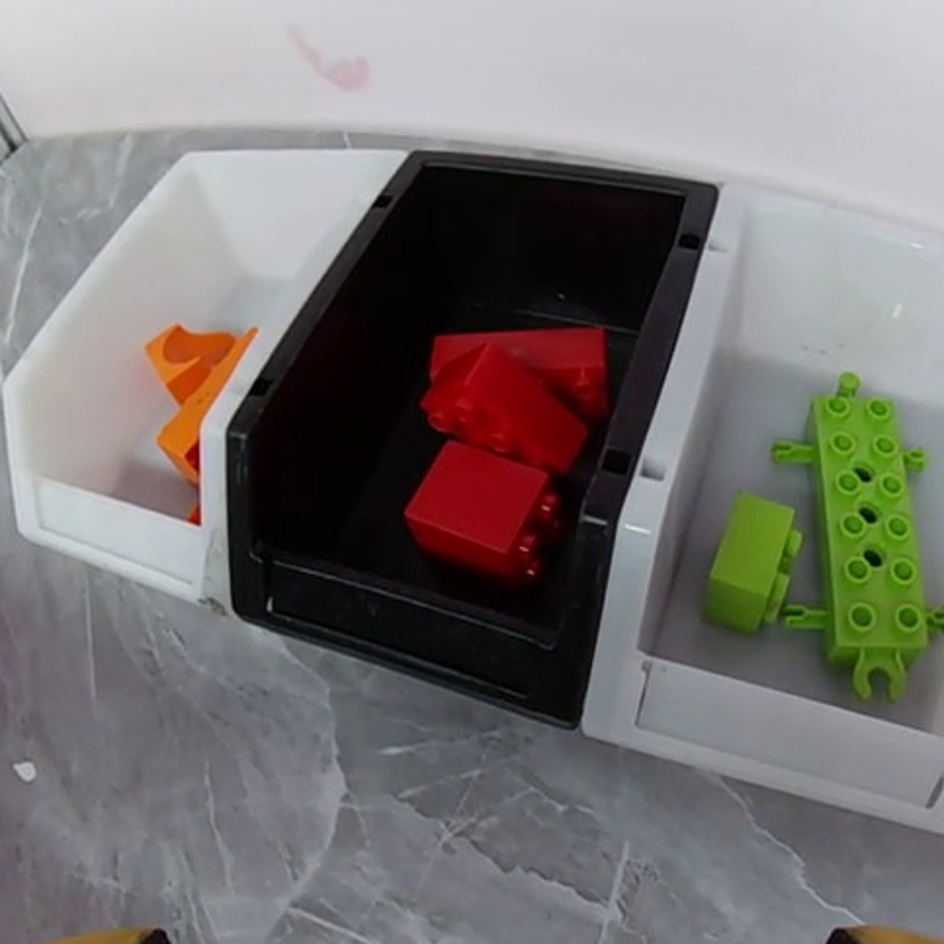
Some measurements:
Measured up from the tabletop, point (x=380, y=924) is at 0.000 m.
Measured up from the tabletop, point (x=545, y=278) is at 0.027 m.
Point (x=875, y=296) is 0.050 m above the tabletop.
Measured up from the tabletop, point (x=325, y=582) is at 0.045 m.
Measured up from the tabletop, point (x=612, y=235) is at 0.056 m.
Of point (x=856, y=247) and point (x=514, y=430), point (x=514, y=430) is lower.
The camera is 0.255 m above the tabletop.
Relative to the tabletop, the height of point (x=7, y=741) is 0.000 m.
